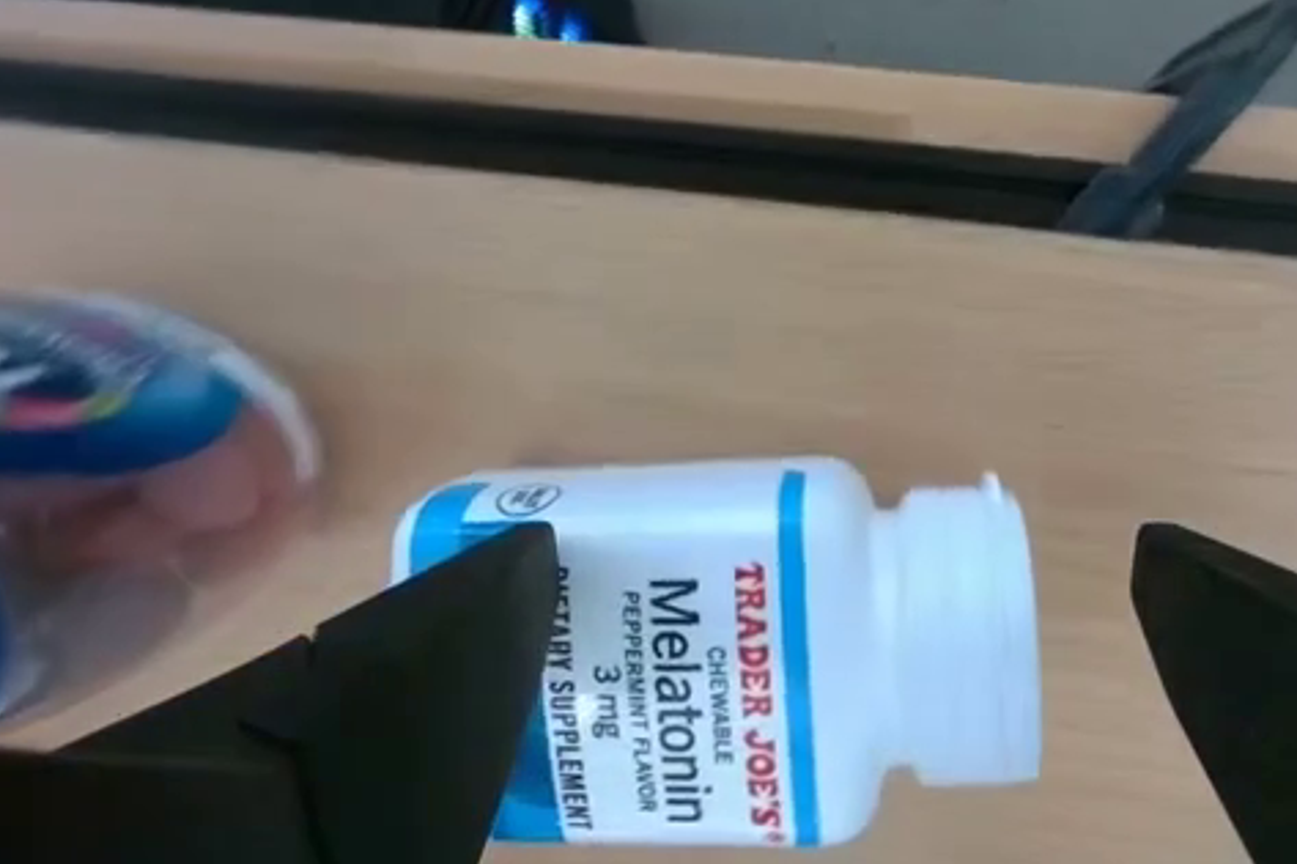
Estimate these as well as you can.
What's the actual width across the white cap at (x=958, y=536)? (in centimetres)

around 1.8 centimetres

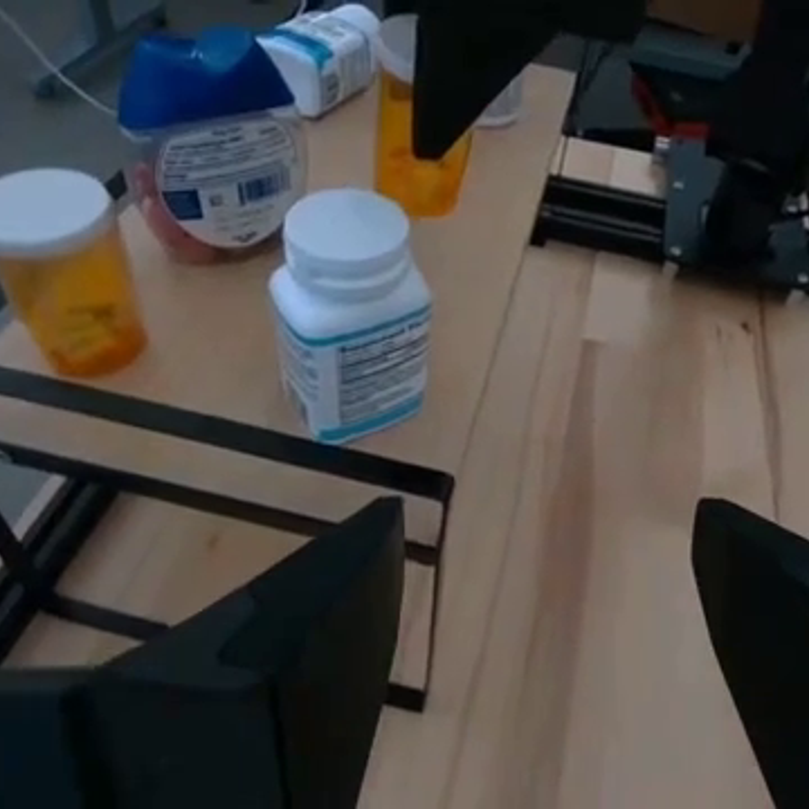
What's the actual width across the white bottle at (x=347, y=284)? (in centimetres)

around 5.0 centimetres

